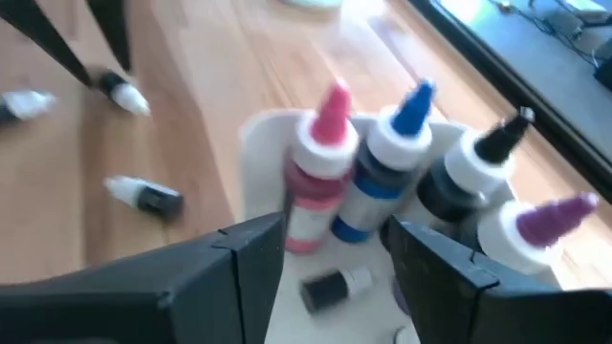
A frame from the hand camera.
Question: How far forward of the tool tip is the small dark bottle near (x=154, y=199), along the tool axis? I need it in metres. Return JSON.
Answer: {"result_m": 0.076}

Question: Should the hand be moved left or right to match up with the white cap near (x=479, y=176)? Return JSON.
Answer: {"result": "right"}

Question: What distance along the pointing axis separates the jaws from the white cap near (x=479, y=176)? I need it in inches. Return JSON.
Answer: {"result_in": 1.4}

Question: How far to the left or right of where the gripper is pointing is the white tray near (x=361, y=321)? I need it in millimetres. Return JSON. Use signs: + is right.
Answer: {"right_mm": 19}

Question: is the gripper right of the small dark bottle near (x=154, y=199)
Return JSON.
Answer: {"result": true}

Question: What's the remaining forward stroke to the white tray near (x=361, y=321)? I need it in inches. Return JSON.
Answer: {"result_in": 1.7}

